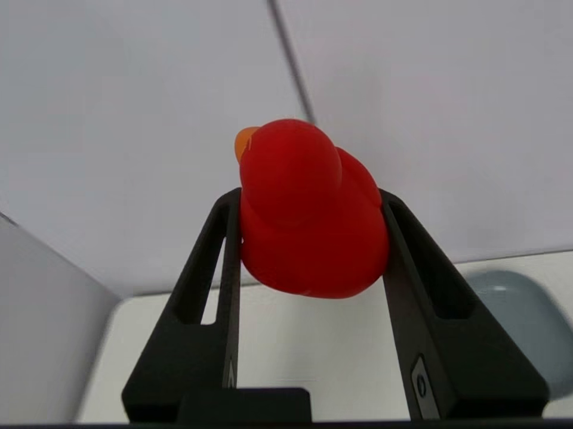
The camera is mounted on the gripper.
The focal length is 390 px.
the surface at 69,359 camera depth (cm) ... 50
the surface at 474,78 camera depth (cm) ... 27
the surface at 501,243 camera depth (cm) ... 43
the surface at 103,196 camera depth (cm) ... 40
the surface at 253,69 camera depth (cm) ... 27
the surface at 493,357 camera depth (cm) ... 7
